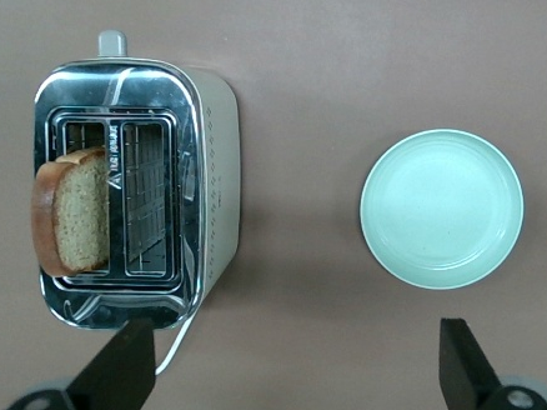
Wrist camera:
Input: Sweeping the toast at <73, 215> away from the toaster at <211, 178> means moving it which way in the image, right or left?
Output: left
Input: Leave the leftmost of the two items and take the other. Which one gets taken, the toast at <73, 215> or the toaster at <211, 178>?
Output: the toaster
